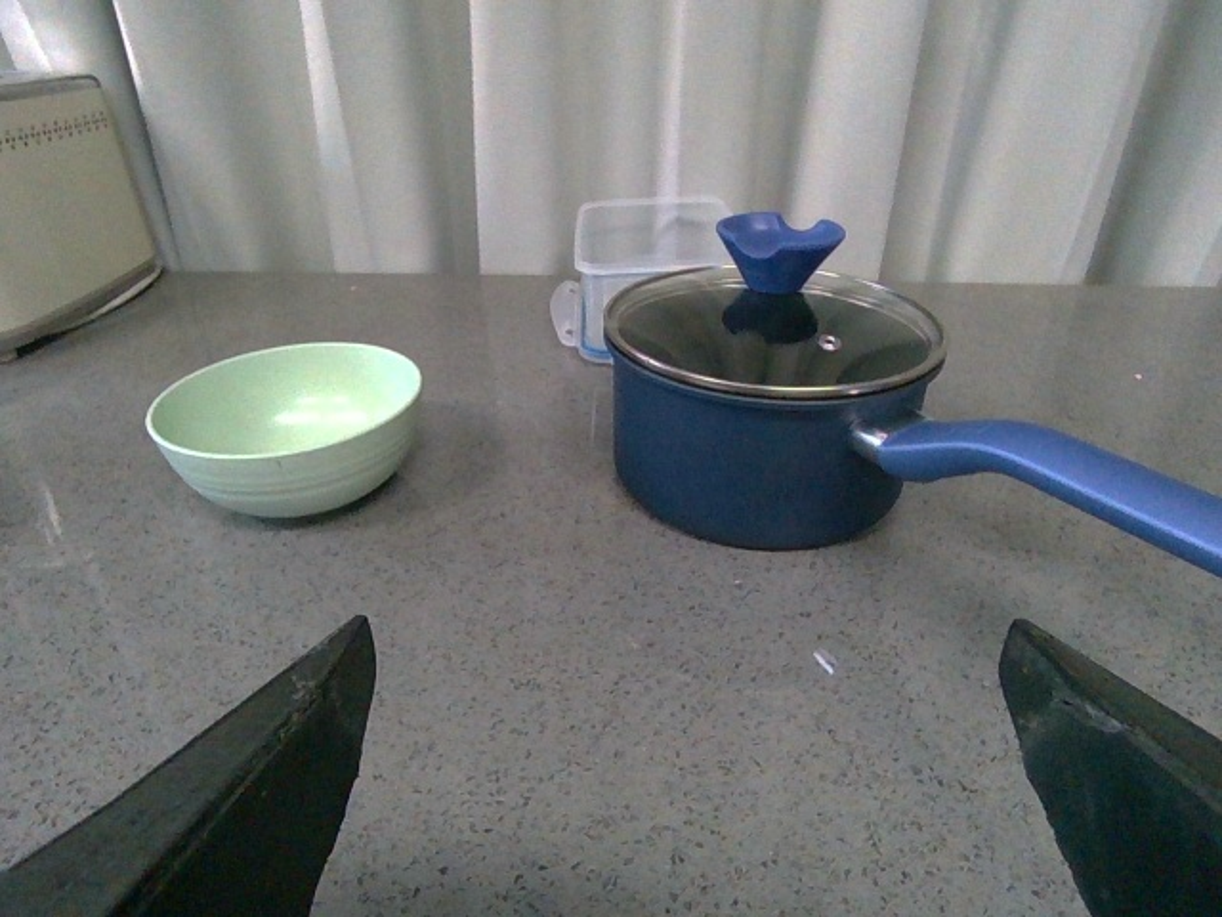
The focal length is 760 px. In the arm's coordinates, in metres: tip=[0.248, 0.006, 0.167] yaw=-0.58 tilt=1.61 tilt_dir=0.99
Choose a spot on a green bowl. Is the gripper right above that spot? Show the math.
Green bowl: at (281, 430)
Going straight down, the gripper lands: below the picture
Gap right in the picture ≈ -0.199 m
Gap up in the picture ≈ 0.311 m
Picture right, in the arm's axes = (cos(yaw), sin(yaw)) = (cos(-0.58), sin(-0.58)) = (0.836, -0.548)
Picture up, in the arm's axes = (-sin(yaw), cos(yaw)) = (0.548, 0.836)
Move = gap right × picture right + gap up × picture up = -0.199 × (0.836, -0.548) + 0.311 × (0.548, 0.836) = (0.004, 0.369) m
Goal = tip + move = (0.248, 0.006) + (0.004, 0.369) = (0.252, 0.375) m
Length of the move = √(0.004² + 0.369²) = 0.369 m
Lined up (within 0.02 m)? 0.369 ≥ 0.02, so no
